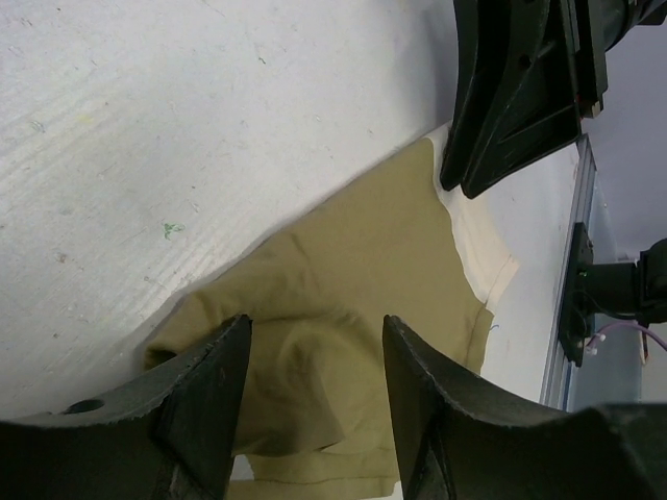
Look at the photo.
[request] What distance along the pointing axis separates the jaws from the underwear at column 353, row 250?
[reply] 54 millimetres
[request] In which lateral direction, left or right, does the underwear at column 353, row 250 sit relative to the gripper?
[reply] right
